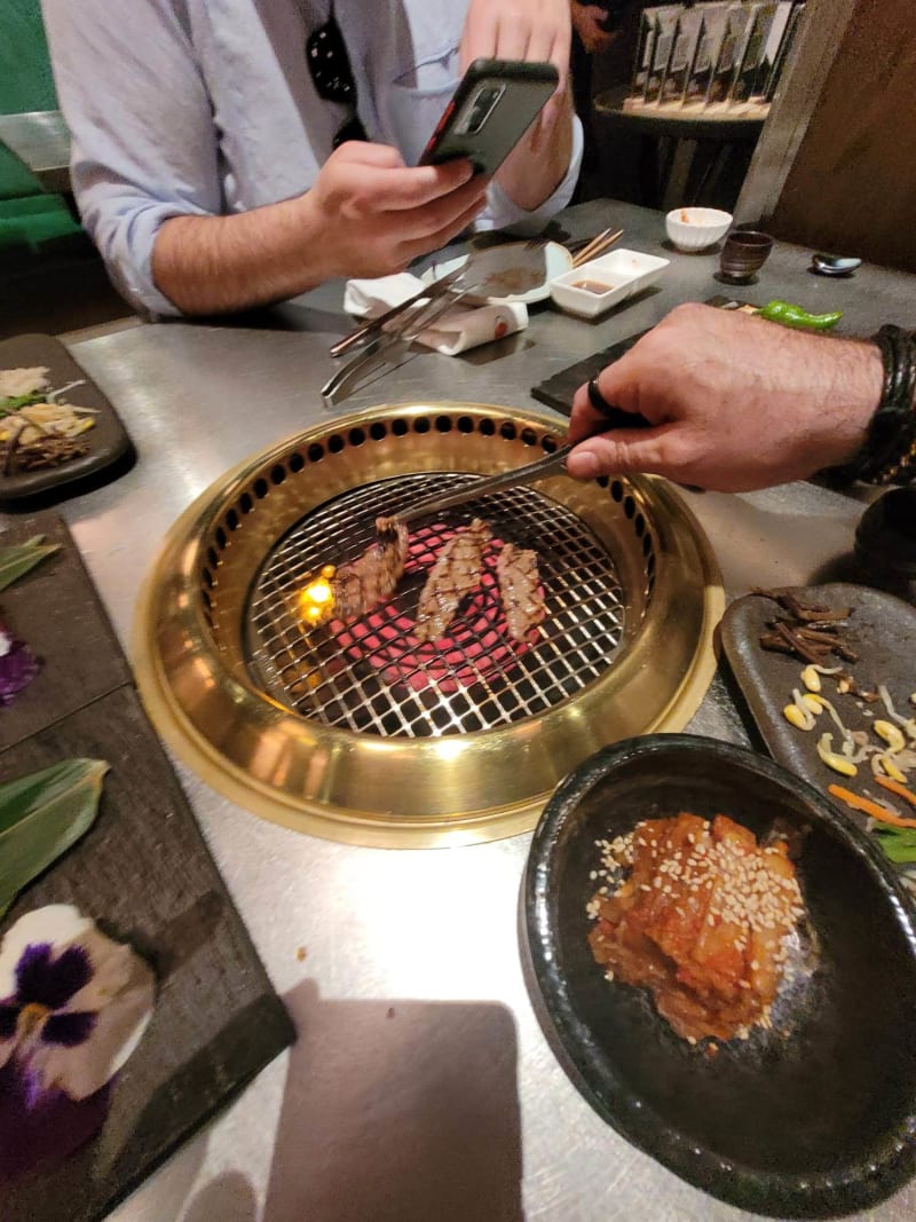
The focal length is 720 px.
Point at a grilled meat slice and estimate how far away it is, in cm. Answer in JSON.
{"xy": [451, 580], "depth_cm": 47.3}
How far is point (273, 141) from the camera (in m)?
0.737
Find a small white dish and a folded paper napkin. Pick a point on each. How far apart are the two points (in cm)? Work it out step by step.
Small white dish: at (508, 268), depth: about 74.7 cm
Folded paper napkin: at (445, 325), depth: about 65.2 cm
Difference across the image: about 11.6 cm
Depth difference = 74.7 - 65.2 = 9.5 cm
Total distance = sqrt(difference across the image^2 + depth difference^2) = sqrt(11.6^2 + 9.5^2) = 15.0 cm
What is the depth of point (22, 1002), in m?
0.298
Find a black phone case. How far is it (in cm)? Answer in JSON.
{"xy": [500, 116], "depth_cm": 48.9}
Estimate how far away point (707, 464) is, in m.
0.429
